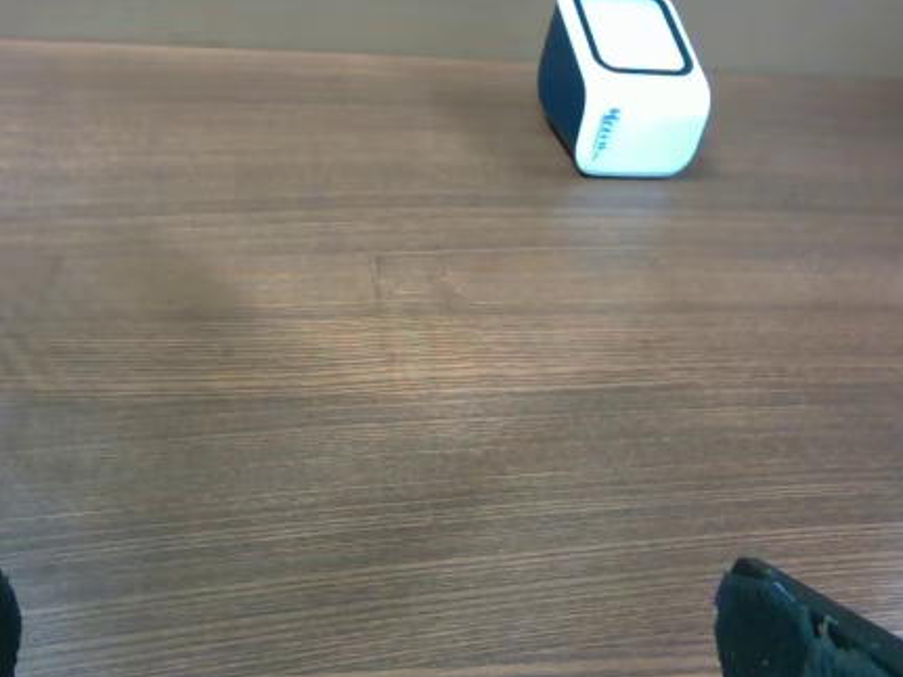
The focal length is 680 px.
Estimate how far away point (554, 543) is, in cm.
26.0
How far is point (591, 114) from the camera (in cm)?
43.6
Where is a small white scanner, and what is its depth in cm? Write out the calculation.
Location: (623, 86)
Edges: (539, 80), (705, 80)
Apparent size = 705 − 539 = 166 px
Physical size ≈ 11.4 cm
Depth = focal length × physical size ÷ apparent size = 680 × 11.4 ÷ 166 = 46.7 cm
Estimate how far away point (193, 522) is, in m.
0.25
